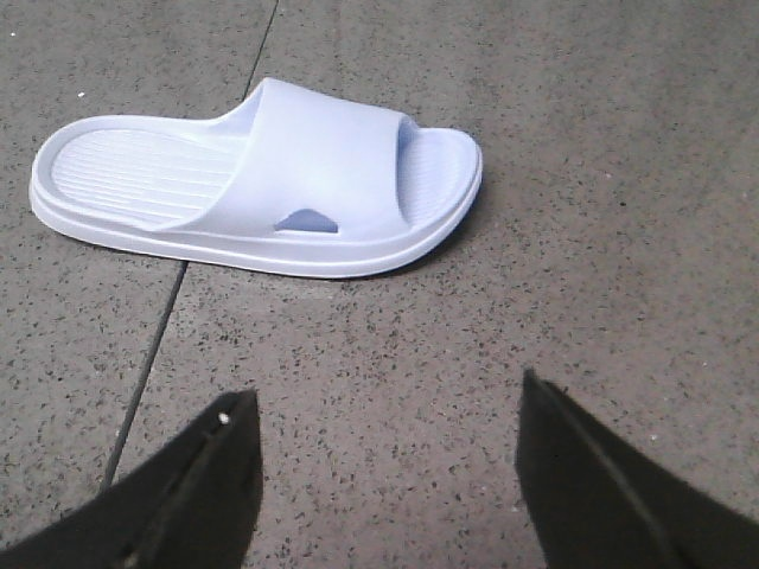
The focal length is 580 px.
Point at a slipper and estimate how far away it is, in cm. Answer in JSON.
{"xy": [304, 183], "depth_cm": 28.0}
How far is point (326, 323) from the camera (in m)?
0.282
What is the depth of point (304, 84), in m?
0.412
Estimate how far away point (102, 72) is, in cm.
41.8
